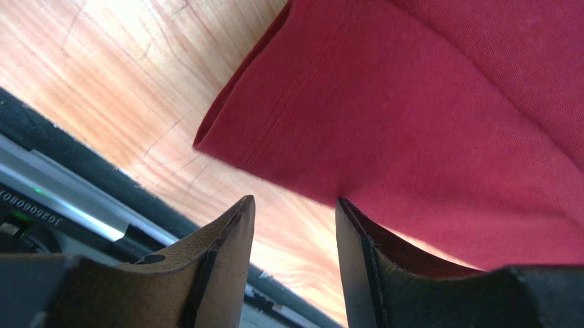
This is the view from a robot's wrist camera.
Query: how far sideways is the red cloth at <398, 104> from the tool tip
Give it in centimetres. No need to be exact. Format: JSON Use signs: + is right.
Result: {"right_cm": 5}
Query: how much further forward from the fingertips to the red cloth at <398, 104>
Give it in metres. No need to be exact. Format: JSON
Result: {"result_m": 0.04}
